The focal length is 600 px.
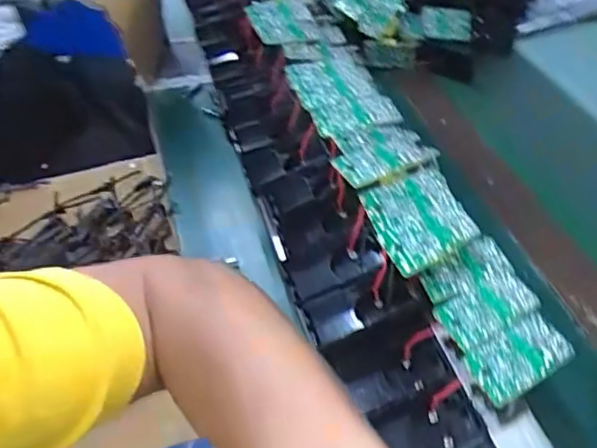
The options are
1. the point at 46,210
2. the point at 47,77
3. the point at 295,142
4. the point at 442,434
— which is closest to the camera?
the point at 442,434

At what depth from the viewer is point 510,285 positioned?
384 mm

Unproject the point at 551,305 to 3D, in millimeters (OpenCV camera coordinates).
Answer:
(213, 69, 474)

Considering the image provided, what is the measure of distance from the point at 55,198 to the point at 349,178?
0.365 metres

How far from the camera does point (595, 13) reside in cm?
78.7

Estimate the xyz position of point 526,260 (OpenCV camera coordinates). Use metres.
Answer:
(0.210, 0.034, 0.522)

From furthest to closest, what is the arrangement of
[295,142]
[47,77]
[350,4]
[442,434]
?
[47,77] → [350,4] → [295,142] → [442,434]

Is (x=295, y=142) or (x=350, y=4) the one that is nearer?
(x=295, y=142)

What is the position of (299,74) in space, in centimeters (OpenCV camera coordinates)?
(0.4, -13.9, 56.9)

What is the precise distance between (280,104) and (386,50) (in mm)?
230

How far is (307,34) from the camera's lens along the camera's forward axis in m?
0.635

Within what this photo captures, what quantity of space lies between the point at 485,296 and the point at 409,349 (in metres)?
0.062

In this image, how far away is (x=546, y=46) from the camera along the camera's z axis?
767mm

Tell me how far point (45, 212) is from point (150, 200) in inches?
4.17

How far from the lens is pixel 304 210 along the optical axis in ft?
1.549

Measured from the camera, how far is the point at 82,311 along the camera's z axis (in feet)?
1.019

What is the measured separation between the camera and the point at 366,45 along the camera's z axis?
0.755m

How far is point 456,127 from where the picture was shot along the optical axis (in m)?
0.678

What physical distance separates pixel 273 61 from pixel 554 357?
413 mm

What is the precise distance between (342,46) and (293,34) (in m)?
0.052

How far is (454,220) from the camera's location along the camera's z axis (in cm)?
40.9

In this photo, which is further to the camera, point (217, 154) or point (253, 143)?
point (217, 154)
